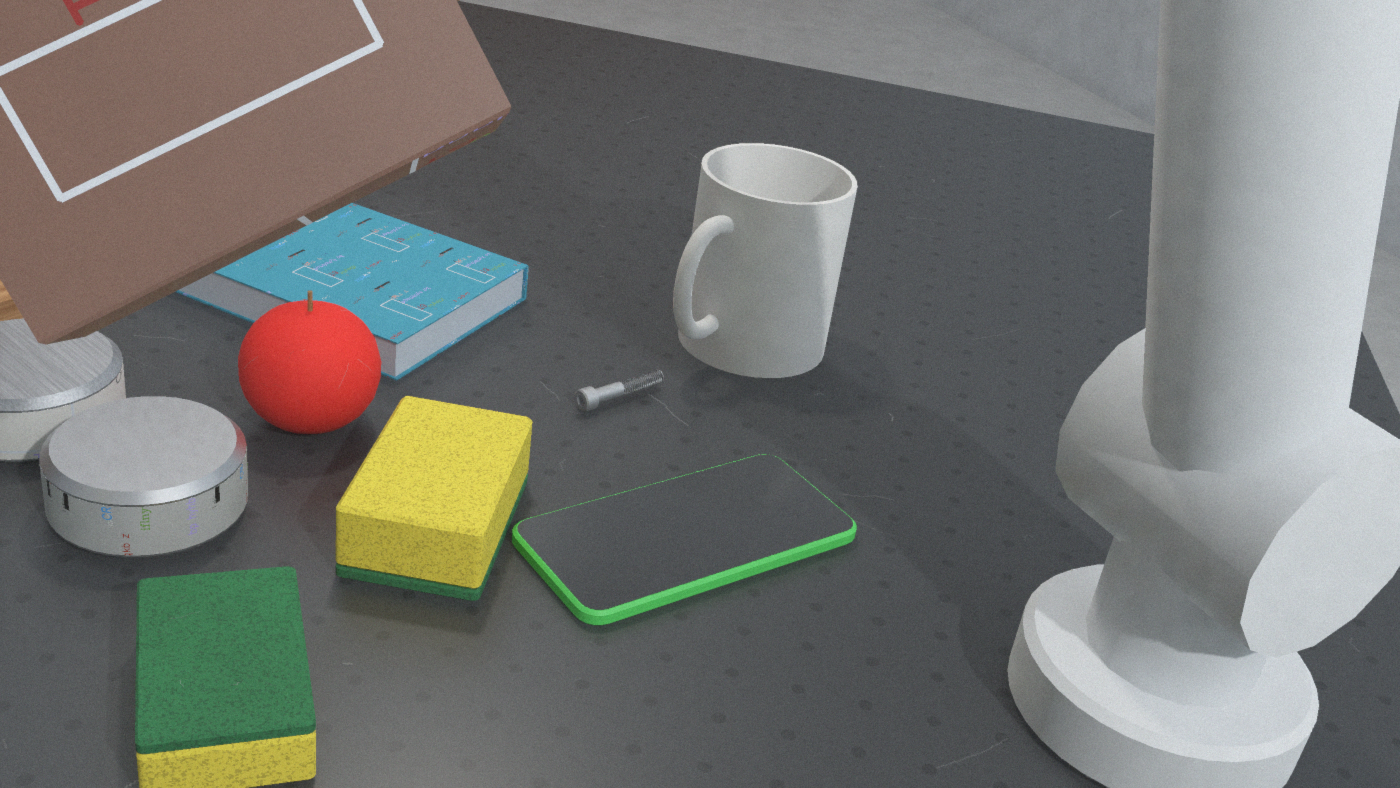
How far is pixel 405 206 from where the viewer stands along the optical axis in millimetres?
962

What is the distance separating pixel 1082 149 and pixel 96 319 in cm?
111.7

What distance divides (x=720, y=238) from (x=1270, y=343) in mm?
373

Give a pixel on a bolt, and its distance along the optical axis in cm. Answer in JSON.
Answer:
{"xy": [616, 389], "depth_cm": 77.2}

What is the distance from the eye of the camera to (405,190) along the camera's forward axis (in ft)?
3.231

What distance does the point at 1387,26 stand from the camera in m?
0.404

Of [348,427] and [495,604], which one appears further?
[348,427]

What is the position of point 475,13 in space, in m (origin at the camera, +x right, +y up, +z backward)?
(-0.214, 0.363, -1.364)

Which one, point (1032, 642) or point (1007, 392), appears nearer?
point (1032, 642)

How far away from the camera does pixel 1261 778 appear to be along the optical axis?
1.832 ft

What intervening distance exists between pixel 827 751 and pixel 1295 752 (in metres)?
0.184

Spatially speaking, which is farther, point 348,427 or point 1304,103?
point 348,427

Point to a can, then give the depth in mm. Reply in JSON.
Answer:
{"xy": [144, 477], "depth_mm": 605}

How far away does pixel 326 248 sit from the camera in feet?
2.756

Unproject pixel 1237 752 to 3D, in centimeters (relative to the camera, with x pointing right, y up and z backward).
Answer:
(20.6, -13.7, -54.9)

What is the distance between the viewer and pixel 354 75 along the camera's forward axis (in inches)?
9.89

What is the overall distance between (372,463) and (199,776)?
16.9 centimetres

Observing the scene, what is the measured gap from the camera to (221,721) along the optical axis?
49.9cm

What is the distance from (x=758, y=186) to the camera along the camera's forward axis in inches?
33.63
